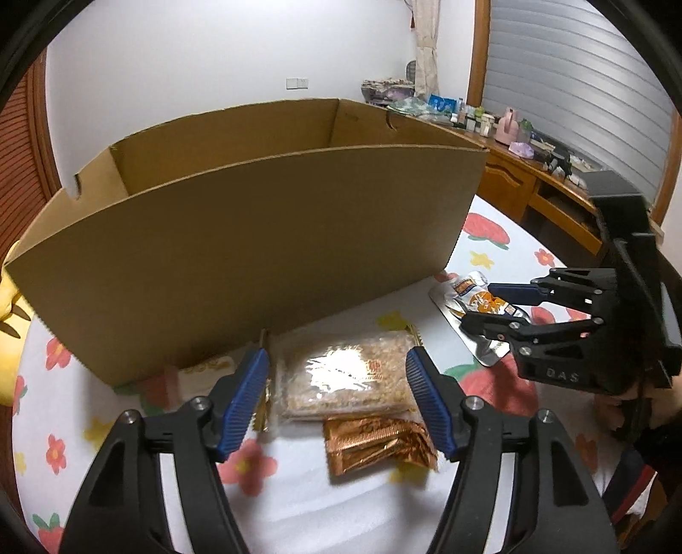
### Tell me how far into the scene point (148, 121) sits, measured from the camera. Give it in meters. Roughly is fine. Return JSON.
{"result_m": 1.16}

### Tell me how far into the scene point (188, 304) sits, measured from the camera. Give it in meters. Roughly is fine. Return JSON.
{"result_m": 0.12}

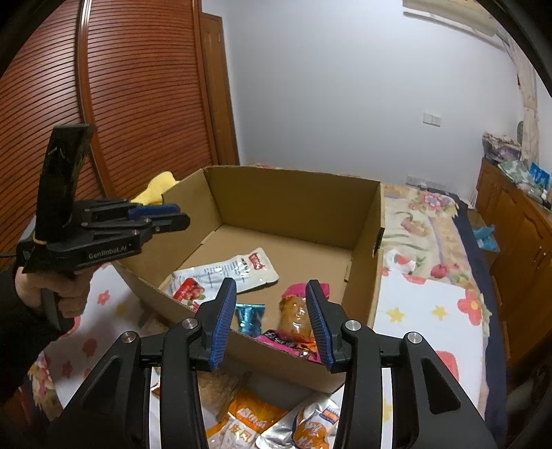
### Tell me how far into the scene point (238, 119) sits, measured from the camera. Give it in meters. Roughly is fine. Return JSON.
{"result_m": 2.06}

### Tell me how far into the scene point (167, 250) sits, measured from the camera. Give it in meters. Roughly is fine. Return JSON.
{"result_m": 0.32}

